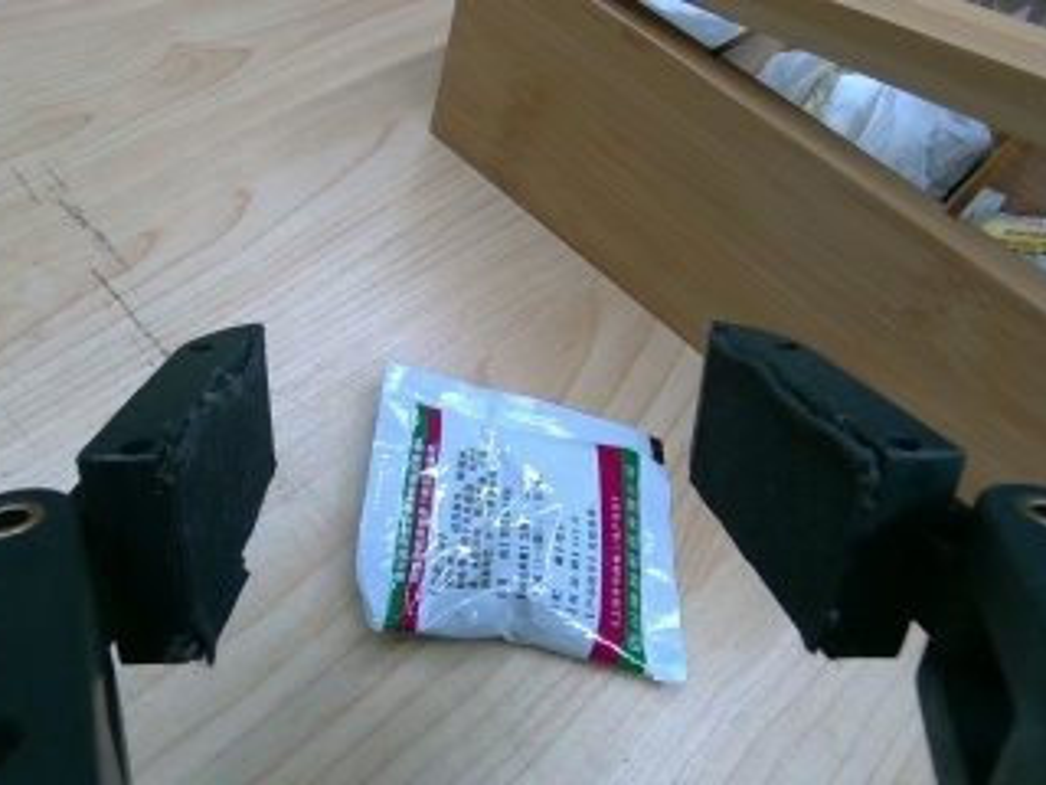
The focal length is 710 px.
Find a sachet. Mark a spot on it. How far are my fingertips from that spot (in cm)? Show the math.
Where the fingertips would meet: at (469, 362), depth ≈ 10.8 cm
Sachet: at (514, 524), depth ≈ 17.3 cm
Ahead = object depth - fingertip depth = 17.3 - 10.8 = 6.5 cm
Right of the fingertips ≈ 1.4 cm
Down from the fingertips ≈ 3.7 cm
Straight-line distance = sqrt(ahead^2 + right^2 + down^2) = sqrt(6.5^2 + 1.4^2 + 3.7^2) = 7.6 cm
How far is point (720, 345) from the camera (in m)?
0.10
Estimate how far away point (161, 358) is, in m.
0.19
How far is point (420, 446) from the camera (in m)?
0.18
